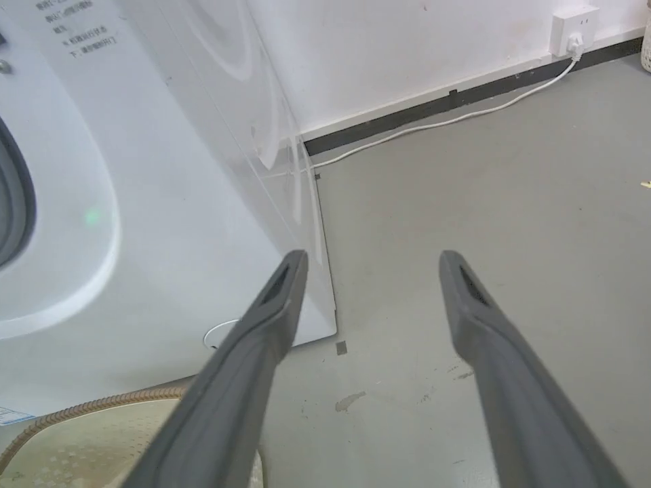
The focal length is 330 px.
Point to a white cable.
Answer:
(440, 122)

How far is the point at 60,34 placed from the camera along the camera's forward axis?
200mm

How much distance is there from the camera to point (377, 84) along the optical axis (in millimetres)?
764

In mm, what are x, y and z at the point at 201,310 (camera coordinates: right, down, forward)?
(-147, 79, 412)

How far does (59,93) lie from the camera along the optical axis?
0.788 feet

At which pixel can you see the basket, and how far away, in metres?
[87, 434], 0.446 metres

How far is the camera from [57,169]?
284 millimetres

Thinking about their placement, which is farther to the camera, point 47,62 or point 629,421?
point 629,421

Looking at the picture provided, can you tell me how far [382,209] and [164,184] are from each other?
1.572 ft

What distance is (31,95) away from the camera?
24.1 centimetres

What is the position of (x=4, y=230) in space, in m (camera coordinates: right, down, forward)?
(-0.290, -0.013, 0.320)

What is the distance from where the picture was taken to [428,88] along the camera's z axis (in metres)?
0.775

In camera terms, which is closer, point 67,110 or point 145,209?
point 67,110

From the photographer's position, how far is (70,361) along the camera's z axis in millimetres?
464

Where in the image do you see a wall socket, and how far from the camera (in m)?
[573,28], 0.669 m

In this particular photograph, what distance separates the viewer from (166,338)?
0.450m

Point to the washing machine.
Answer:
[135,170]

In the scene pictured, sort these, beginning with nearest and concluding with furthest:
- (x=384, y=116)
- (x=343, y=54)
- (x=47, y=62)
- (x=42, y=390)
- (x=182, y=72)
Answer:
(x=47, y=62) → (x=182, y=72) → (x=42, y=390) → (x=343, y=54) → (x=384, y=116)

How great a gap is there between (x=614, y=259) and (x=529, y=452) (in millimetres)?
582

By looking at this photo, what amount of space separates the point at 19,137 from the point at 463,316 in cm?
33.6

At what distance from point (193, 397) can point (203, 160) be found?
232 mm
